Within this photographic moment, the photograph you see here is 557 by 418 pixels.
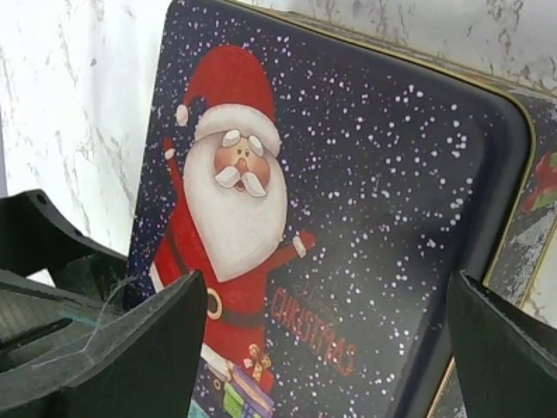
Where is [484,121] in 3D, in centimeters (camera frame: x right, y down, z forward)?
(5.1, -2.2, 13.2)

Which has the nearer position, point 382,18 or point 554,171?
point 554,171

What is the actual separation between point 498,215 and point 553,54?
2.93 inches

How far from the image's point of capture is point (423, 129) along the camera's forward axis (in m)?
0.15

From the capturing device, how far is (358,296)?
16.9 centimetres

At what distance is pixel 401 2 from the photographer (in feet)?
0.73

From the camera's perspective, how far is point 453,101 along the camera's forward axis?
0.453 ft

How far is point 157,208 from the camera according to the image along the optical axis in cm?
25.5

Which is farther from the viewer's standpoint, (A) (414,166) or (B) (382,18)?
(B) (382,18)

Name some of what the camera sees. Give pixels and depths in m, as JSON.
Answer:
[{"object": "tin", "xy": [350, 251], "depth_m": 0.170}]

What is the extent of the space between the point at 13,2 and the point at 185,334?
0.60 meters

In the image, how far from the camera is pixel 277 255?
196 mm

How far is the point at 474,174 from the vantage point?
0.14 meters

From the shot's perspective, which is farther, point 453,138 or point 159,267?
point 159,267

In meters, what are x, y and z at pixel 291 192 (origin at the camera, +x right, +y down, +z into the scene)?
(0.005, -0.005, 0.188)

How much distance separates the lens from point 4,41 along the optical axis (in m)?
0.65

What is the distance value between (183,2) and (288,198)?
101 mm
